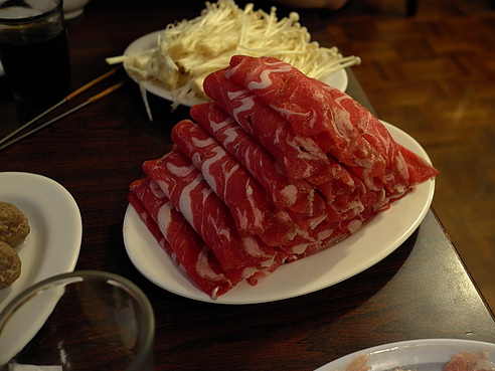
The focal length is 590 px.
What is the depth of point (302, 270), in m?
0.478
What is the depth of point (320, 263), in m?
0.478
